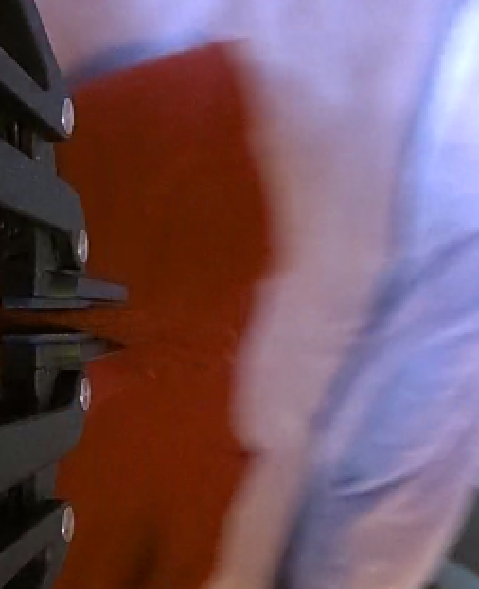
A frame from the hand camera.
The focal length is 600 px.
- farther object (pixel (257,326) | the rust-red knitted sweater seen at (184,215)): pixel (257,326)
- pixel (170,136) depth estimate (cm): 33.5
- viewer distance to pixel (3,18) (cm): 7.7
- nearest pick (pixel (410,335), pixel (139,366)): pixel (139,366)
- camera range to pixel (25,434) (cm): 8.1
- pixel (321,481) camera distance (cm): 66.3
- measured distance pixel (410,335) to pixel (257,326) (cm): 23.2
